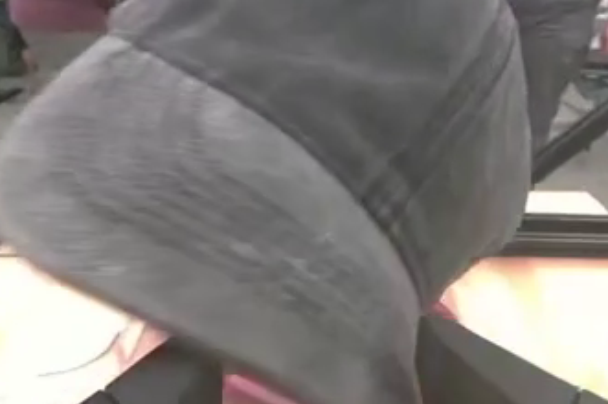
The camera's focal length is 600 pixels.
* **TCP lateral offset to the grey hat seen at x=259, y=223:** Left 0.01 m.
